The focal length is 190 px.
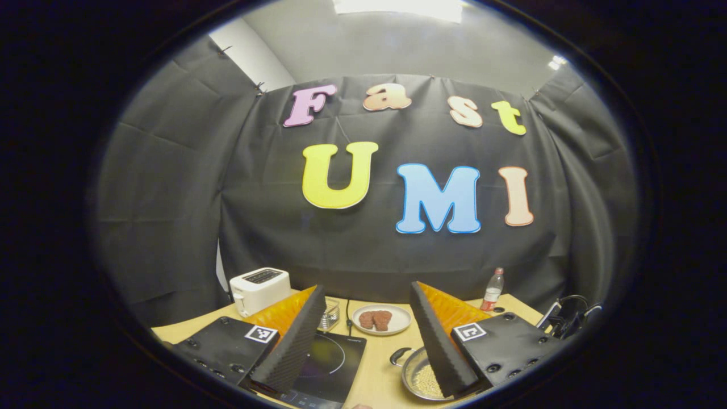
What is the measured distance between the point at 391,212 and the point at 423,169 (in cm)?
26.6

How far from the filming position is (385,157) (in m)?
0.80

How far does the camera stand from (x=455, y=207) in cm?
72.9

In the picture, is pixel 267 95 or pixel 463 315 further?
pixel 267 95

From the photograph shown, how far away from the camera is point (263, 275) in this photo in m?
0.56

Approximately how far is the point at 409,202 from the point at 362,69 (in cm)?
295.6

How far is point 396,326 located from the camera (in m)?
0.51

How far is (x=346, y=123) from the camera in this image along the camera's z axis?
0.88 m

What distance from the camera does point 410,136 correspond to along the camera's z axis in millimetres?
806

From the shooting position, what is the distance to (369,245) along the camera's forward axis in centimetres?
76.5

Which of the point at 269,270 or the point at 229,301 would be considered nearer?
the point at 269,270

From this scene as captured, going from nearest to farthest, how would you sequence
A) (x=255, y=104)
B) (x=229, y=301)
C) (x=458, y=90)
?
(x=229, y=301) < (x=458, y=90) < (x=255, y=104)

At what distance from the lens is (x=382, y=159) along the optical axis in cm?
80.3

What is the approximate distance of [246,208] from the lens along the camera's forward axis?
832 mm

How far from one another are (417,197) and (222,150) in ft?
3.74

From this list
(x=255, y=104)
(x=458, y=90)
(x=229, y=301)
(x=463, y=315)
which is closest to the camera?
(x=463, y=315)

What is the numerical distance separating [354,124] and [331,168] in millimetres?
306

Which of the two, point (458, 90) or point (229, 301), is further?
point (458, 90)

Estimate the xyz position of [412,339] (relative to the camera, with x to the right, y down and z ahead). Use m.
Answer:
(0.161, 0.489, 0.420)

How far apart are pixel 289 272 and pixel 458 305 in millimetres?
866

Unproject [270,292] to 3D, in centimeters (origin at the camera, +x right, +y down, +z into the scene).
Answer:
(-32.1, 33.5, 50.4)

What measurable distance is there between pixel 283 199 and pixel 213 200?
45.0 centimetres

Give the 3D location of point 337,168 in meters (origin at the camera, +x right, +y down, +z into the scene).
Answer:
(-0.118, -0.201, 0.823)
